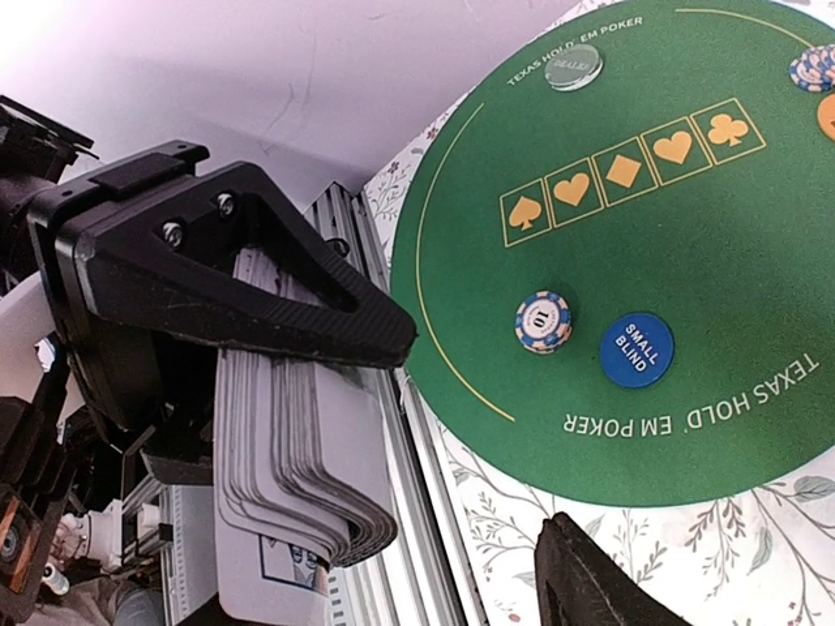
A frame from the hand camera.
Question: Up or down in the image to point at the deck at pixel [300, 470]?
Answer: Up

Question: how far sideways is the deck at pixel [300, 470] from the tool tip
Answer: Left 2.3 cm

